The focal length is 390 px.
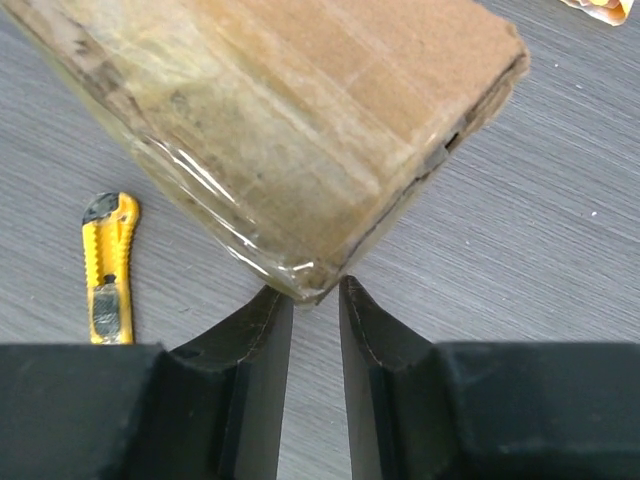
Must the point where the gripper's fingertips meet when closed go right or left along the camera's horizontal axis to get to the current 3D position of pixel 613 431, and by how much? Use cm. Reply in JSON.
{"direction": "right", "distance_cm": 2.6}

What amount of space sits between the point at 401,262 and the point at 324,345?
0.234 ft

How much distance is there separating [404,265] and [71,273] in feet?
0.681

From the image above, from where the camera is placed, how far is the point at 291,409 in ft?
0.773

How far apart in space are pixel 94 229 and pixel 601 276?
325mm

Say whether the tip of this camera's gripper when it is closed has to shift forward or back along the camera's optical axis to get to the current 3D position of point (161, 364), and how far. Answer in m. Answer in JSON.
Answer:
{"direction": "back", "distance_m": 0.110}

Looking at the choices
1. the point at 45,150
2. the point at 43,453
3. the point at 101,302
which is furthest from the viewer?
the point at 45,150

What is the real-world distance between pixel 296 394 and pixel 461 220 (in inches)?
6.00

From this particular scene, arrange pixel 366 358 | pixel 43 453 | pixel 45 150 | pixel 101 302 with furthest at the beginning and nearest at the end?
pixel 45 150 → pixel 101 302 → pixel 366 358 → pixel 43 453

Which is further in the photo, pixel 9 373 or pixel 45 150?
pixel 45 150

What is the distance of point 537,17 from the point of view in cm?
27.9

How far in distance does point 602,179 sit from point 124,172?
0.319 metres

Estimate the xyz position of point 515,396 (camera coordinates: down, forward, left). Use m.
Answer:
(0.013, 0.032, -0.016)

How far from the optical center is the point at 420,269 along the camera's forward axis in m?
0.251

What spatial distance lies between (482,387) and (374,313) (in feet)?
0.236

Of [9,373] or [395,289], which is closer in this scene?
[9,373]

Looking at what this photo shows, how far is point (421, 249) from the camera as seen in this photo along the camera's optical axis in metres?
0.253

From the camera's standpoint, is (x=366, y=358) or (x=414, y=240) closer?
(x=366, y=358)

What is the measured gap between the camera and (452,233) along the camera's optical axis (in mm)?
255

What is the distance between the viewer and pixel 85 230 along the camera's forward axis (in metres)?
0.234

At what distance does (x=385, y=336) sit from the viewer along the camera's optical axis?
88 mm

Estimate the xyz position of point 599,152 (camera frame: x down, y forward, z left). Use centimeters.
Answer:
(-6.0, 26.8, -19.3)

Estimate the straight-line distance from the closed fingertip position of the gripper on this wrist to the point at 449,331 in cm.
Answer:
13.5

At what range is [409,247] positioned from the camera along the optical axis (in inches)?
9.94

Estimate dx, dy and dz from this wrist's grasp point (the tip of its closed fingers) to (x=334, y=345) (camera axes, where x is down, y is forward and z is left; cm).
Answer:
(4.7, 9.3, -1.1)

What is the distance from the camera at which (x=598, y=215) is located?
0.262 m

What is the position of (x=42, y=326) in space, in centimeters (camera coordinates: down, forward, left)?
(5.3, 23.4, 16.9)
